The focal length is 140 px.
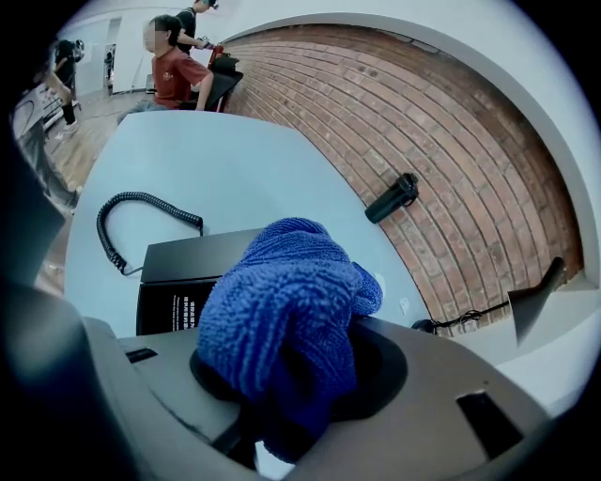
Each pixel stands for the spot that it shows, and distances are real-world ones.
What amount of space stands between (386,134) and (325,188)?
1.091 feet

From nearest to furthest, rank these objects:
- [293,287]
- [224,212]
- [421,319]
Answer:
[293,287] < [224,212] < [421,319]

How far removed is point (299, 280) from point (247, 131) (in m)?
0.566

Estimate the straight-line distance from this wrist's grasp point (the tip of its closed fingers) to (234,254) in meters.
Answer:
0.071

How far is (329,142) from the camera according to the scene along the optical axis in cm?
59.0

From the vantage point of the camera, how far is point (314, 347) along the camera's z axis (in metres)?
0.057

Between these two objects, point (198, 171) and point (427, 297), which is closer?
point (198, 171)

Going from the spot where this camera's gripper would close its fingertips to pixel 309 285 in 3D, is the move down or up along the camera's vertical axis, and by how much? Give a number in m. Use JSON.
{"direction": "up", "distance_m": 0.033}

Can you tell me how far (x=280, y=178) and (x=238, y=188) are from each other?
4.90 inches

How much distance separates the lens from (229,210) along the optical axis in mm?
227

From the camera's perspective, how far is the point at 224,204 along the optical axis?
8.99 inches

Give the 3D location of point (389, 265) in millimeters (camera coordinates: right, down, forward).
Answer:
(281, 86, 408)

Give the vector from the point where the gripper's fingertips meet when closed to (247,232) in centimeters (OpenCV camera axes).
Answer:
(-4.8, -5.9, 3.3)

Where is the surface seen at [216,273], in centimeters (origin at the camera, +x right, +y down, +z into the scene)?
(-7.7, 3.2, 11.6)

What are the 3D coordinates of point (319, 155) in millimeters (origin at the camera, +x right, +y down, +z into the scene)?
(85, -385, 601)

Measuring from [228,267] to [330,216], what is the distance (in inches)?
11.86

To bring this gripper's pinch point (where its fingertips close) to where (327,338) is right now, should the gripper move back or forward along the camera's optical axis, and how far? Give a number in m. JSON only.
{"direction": "back", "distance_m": 0.047}

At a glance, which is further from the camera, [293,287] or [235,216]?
[235,216]

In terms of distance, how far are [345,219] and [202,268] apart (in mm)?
372

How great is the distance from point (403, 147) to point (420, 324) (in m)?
0.599

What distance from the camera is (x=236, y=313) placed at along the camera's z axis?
5.1 centimetres

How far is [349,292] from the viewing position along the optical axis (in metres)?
0.065

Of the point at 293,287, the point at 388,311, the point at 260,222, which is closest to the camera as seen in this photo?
the point at 293,287

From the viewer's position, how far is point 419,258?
440mm

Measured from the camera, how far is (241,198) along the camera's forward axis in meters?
0.254

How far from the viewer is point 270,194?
29.9cm
